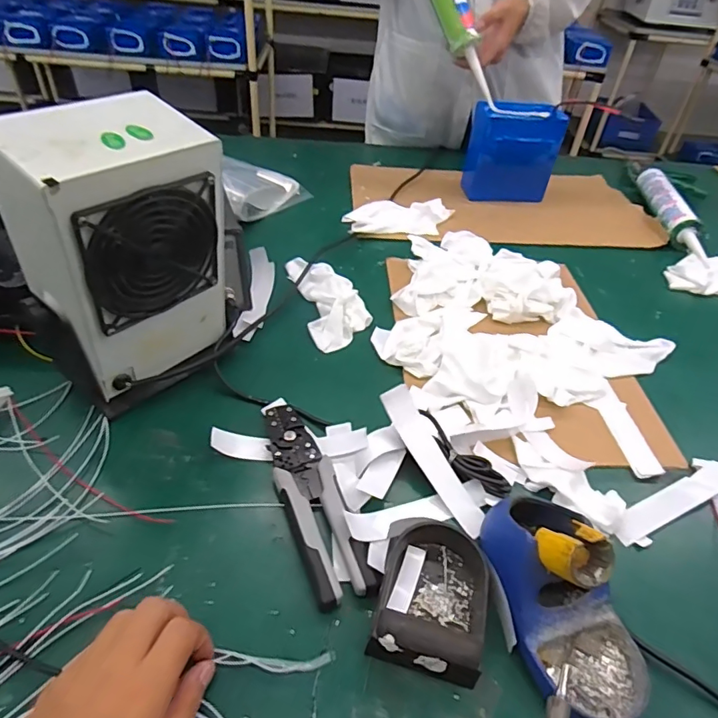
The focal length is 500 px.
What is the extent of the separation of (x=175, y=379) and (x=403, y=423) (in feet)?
0.774

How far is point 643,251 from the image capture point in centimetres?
78.7

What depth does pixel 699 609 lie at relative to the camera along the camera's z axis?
0.386 metres

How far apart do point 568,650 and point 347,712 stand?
0.162 meters

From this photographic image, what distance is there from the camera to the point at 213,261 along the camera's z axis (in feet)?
1.533

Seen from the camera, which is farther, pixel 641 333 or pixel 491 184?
pixel 491 184

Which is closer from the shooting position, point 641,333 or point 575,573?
point 575,573

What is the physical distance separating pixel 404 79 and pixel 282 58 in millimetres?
1819

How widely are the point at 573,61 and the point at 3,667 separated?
79.18 inches

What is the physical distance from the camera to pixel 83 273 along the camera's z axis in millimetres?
375

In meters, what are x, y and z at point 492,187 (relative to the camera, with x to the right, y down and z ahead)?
(0.230, -0.296, 0.870)

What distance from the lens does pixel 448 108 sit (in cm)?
97.2

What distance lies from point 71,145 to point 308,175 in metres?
0.608

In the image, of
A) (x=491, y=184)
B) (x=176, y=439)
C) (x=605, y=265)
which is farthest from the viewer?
(x=491, y=184)

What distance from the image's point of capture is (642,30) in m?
2.180

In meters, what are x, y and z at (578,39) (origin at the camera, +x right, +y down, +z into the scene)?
(0.749, -1.089, 1.731)

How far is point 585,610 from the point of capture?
356mm

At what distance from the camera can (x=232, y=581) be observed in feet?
1.244

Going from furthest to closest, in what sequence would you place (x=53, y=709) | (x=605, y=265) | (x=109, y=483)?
(x=605, y=265)
(x=109, y=483)
(x=53, y=709)

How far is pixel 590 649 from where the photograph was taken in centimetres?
35.2

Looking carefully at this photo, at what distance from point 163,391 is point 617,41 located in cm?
260.0

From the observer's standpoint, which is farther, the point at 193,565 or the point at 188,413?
the point at 188,413

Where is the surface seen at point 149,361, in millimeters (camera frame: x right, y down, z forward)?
(-200, 3, 484)
